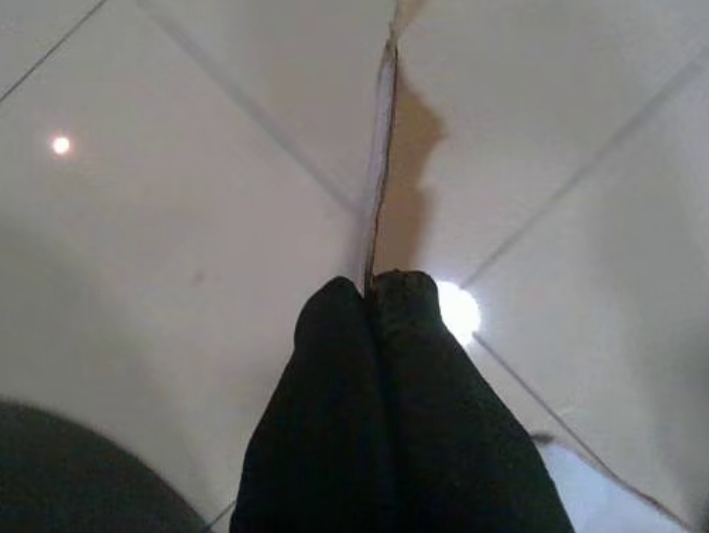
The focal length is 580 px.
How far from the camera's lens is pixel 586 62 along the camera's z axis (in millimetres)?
598

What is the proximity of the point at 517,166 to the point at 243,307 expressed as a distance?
318 mm

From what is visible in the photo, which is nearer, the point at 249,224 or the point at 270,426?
the point at 270,426

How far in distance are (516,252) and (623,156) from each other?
145mm

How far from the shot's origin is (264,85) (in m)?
0.623

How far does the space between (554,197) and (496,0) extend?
8.49 inches

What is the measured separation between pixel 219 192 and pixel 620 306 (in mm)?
425

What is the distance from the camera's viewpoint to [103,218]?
61.2 cm

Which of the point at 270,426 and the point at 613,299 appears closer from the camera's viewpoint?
the point at 270,426

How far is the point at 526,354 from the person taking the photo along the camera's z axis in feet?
1.909

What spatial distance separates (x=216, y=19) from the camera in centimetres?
63.1

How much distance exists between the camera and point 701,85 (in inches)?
23.26

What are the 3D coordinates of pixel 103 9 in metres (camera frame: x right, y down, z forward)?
(-0.289, -0.297, 0.641)

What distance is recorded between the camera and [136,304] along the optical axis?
604mm

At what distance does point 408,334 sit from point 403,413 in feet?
0.045

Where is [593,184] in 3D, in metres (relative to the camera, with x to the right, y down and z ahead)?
(0.240, -0.082, 0.588)

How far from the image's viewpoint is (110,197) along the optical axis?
24.19 inches

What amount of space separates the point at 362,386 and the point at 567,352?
558mm

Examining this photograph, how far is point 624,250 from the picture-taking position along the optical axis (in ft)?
1.904

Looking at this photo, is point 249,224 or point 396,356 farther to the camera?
point 249,224

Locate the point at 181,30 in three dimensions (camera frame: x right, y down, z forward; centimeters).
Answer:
(-19.5, -26.5, 63.0)
